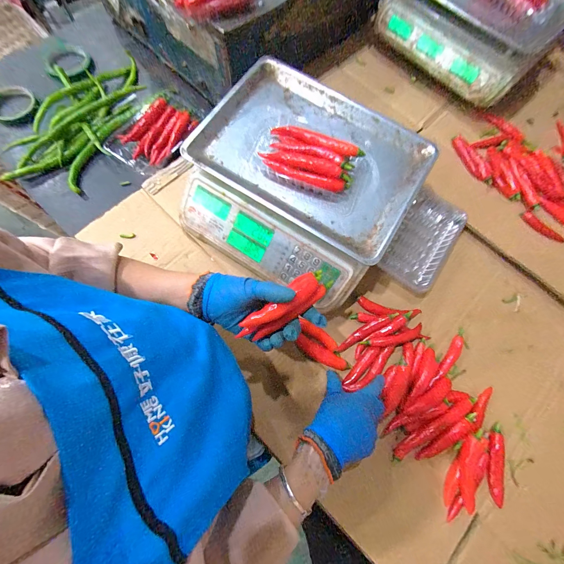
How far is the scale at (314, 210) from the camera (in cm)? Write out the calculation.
Edge pixels: (217, 105), (406, 213)
Actual size ~ 37.7 cm
Size in the image = sqrt((406 - 217)**2 + (213 - 105)**2) = 218 px
Focal length ~ 260 px
Depth = focal length * actual size / size in the image = 260 * 37.7 / 218 = 45.0 cm
